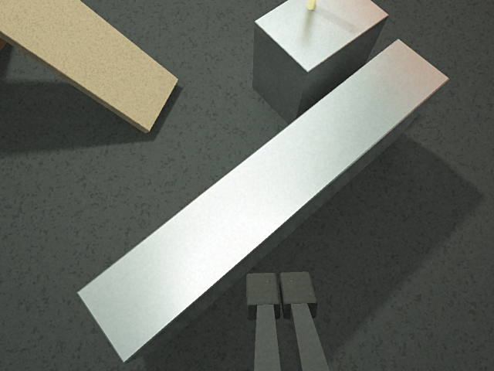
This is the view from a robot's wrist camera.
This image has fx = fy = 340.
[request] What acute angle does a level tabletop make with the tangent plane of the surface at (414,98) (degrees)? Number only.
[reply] 0
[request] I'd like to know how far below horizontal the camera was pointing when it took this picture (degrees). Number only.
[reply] 70
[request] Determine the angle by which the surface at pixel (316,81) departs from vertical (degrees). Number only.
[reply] 0
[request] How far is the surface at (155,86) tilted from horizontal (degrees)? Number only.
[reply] 41
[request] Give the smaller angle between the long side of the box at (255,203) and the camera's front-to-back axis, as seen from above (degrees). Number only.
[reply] 49
